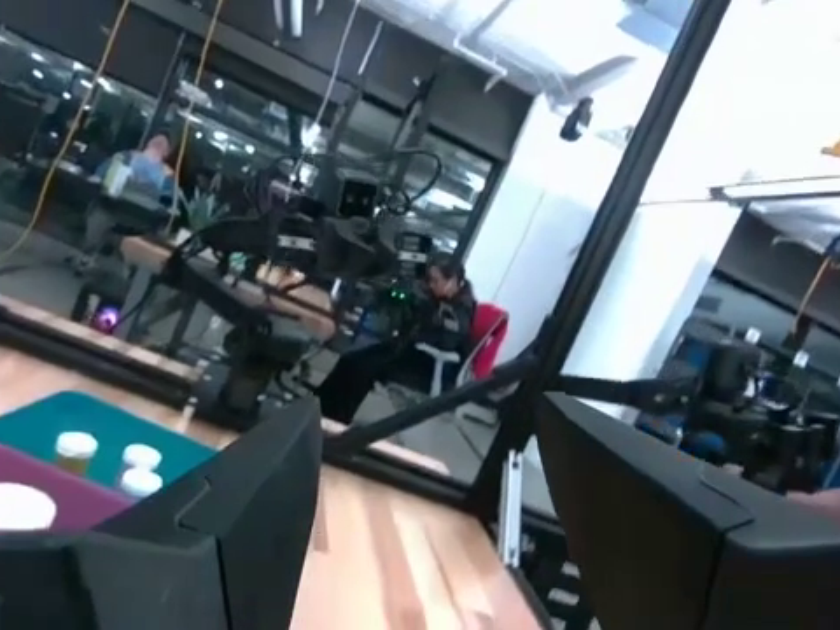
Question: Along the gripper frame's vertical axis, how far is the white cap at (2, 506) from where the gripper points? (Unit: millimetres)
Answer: Down 145 millimetres.

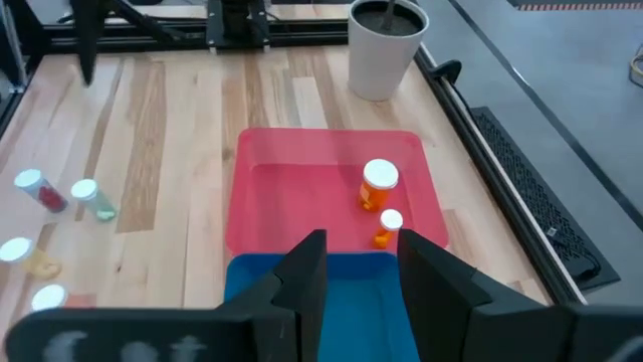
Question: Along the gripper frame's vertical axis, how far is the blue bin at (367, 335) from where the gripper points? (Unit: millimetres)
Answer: Down 232 millimetres.

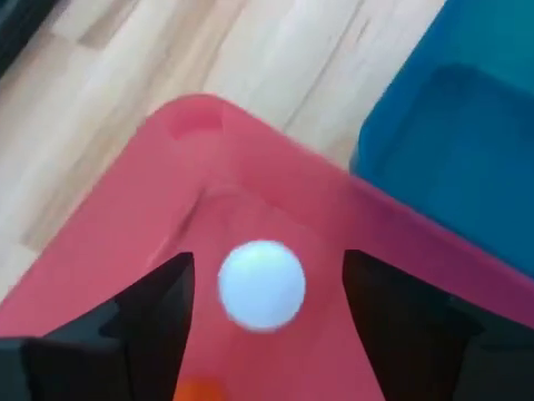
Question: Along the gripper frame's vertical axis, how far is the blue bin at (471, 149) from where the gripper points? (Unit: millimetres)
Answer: Up 20 millimetres.

